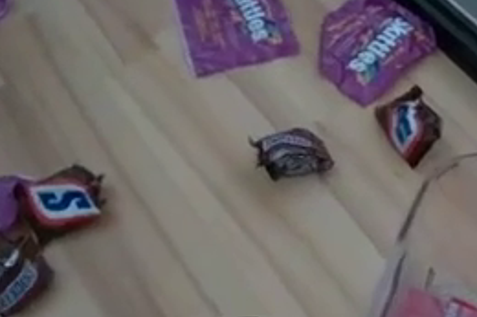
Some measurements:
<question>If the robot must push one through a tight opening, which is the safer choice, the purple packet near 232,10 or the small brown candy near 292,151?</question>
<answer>The small brown candy.</answer>
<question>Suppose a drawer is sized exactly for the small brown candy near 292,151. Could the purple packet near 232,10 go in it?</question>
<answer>No.</answer>
